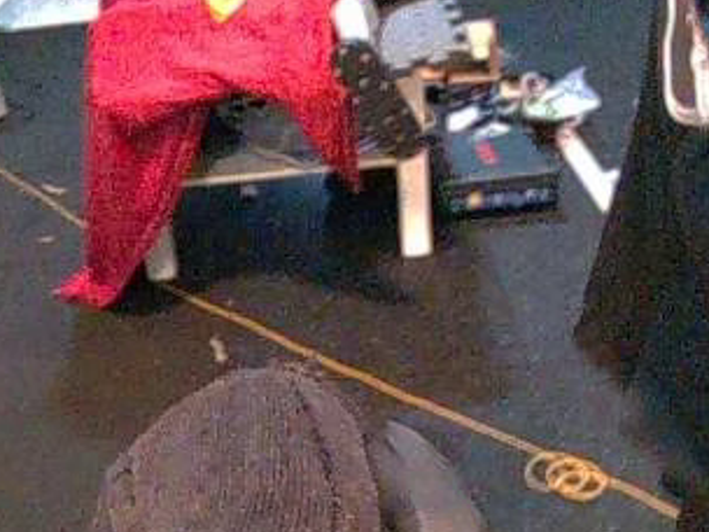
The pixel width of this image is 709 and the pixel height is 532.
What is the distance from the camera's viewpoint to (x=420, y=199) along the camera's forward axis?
1580mm

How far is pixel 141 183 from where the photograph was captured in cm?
139.2

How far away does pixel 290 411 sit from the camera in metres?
0.088

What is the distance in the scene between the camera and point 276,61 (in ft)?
4.408

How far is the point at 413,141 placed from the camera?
127.1 cm

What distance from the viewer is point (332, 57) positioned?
4.106 ft

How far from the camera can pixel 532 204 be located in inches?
67.46

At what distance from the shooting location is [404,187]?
157.0 cm

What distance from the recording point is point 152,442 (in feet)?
0.341
